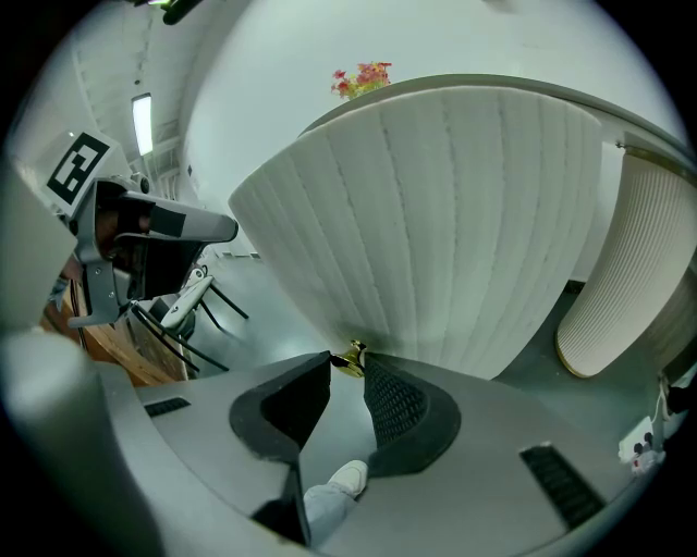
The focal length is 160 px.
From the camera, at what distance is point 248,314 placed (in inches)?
47.68

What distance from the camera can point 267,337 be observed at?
0.967m

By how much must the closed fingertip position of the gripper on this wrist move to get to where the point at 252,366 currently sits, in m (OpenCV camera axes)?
(-0.559, 0.481, 0.708)

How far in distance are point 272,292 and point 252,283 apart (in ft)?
1.584

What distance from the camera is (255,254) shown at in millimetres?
2286

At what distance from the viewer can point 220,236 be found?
120mm

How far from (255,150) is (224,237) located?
141.5cm

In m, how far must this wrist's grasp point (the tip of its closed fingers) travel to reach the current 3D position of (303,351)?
0.840

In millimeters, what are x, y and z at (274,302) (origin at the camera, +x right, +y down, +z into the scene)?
(-594, 224, 1256)

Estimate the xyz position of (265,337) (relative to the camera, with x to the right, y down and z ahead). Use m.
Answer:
(-0.545, 0.409, 0.972)

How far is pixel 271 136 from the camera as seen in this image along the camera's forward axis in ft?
2.783

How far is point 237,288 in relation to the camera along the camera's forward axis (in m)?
1.677

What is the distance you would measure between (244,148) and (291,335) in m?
1.509

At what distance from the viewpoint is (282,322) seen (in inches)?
41.29

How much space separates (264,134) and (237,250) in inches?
95.29

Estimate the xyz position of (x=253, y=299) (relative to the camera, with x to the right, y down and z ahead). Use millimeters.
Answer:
(-875, 224, 1382)

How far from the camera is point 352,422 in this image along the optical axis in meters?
0.506

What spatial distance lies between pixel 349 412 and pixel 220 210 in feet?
9.547

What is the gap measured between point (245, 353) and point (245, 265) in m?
1.698

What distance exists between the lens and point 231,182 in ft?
4.657
